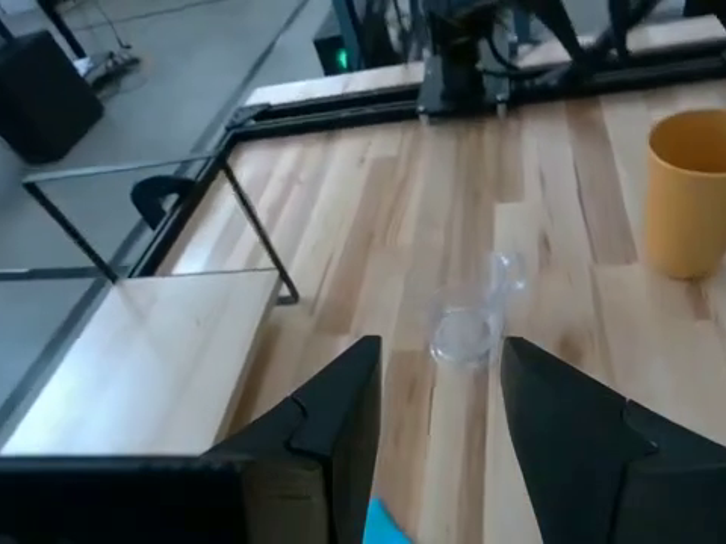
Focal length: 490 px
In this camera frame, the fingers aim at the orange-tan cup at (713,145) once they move up.
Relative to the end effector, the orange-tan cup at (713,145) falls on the right.
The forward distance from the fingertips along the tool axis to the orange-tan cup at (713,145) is 31 cm.
